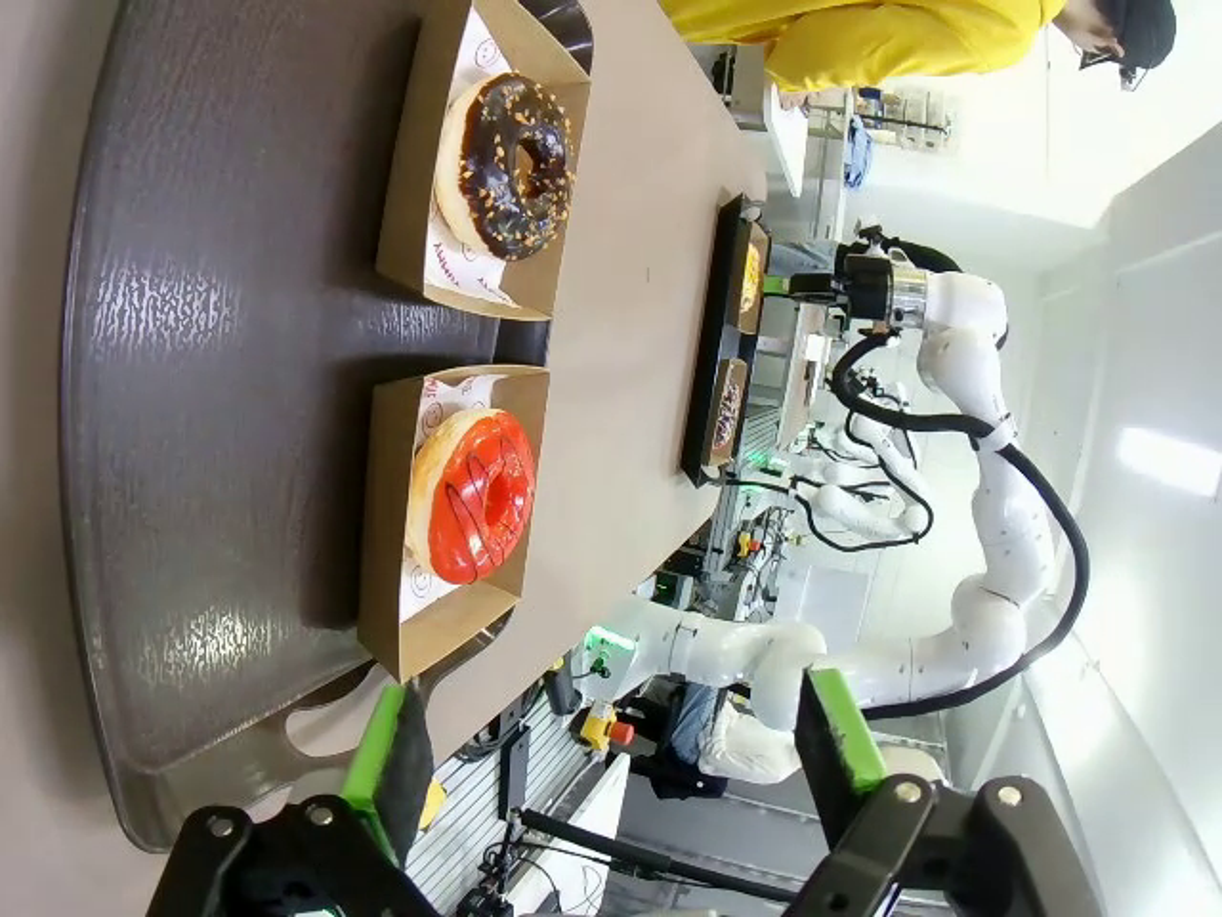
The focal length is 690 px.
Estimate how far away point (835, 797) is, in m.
0.104
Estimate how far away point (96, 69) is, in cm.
13.5
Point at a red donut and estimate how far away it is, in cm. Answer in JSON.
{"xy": [472, 472], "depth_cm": 32.7}
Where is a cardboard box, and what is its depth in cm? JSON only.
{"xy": [396, 415], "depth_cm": 27.7}
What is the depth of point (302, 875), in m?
0.081
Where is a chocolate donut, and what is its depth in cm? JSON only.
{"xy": [503, 180], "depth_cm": 29.1}
